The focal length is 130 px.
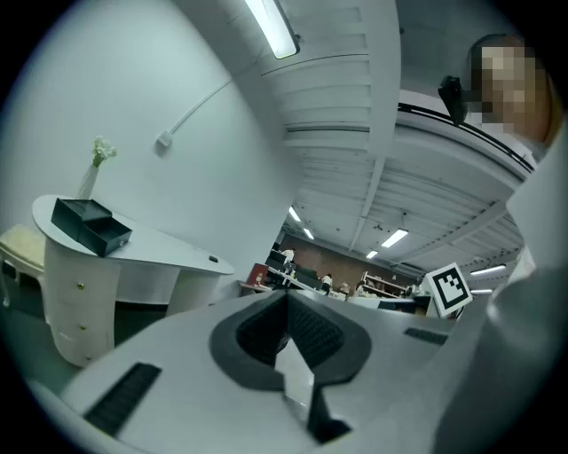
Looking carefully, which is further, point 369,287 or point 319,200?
point 369,287

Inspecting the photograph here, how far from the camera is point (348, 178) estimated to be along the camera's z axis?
2.039 metres

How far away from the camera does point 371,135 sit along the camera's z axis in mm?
1019

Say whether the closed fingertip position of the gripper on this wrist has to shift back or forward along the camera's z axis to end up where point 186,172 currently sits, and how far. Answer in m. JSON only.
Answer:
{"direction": "forward", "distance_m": 0.742}

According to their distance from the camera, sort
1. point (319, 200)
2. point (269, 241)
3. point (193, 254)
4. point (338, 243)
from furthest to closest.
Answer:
point (338, 243)
point (319, 200)
point (269, 241)
point (193, 254)

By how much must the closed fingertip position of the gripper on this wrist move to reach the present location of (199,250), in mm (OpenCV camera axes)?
(-684, 144, 833)

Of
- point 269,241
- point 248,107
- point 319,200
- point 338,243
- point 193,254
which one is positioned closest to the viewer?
point 193,254

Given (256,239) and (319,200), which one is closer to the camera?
(256,239)

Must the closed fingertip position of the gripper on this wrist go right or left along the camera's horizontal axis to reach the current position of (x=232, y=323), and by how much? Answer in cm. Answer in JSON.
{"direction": "left", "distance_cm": 3.6}

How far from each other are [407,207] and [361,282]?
2.404m

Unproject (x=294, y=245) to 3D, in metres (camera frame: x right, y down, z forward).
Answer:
(0.382, 0.806, 5.423)

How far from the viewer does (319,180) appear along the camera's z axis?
7.990 feet

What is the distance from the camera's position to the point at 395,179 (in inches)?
60.80

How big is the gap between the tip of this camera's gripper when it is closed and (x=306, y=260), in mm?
5254

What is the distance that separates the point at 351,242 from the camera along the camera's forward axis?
4484 millimetres

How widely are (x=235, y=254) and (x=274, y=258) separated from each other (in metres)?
2.322

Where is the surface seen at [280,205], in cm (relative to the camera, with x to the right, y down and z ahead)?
(-6.2, -31.7, 206.0)

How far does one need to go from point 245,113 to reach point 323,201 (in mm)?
2452

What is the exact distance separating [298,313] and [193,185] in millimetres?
1191

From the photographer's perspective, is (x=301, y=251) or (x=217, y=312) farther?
(x=301, y=251)

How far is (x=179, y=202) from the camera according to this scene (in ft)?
2.869

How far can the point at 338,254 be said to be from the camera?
493.5 cm

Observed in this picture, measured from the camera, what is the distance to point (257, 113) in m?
1.167

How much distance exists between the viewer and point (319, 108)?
1.188 m

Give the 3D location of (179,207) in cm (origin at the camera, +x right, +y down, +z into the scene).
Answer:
(-82.3, -14.5, 88.5)

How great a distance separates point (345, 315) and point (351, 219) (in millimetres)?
3570

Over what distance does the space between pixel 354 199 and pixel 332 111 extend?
1.706 meters
